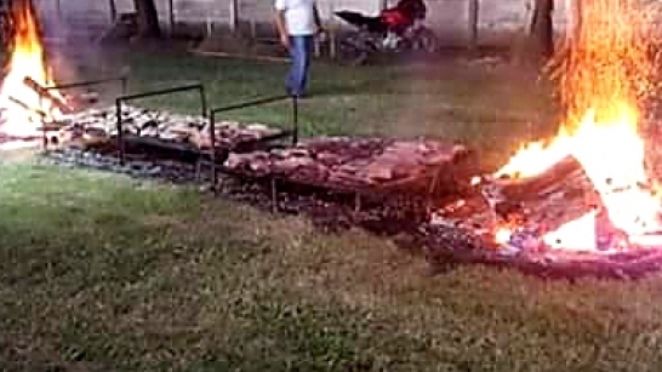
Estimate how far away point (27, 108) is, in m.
9.324
